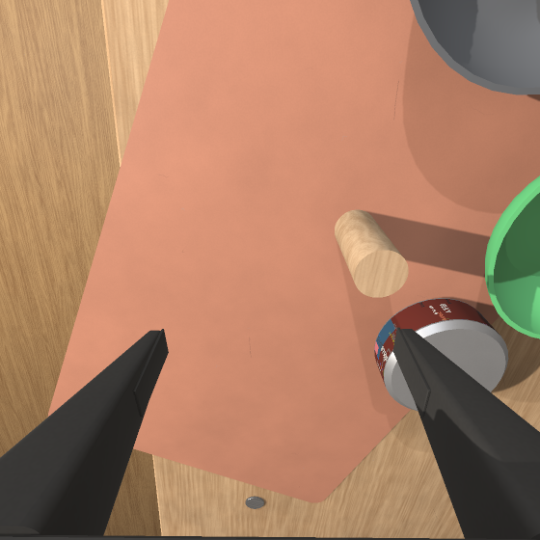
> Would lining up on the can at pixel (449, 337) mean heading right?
Yes.
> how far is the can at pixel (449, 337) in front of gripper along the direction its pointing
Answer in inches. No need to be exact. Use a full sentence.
The fingertips would come level with the can at pixel (449, 337) after a forward move of 4 in.
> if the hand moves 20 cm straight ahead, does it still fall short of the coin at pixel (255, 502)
No.
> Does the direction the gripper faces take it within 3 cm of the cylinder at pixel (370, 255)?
No.
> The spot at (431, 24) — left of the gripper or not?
No.
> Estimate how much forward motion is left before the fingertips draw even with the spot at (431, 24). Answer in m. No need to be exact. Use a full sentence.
In the gripper's forward direction, the gap from the tips to the spot at (431, 24) measures 0.11 m.
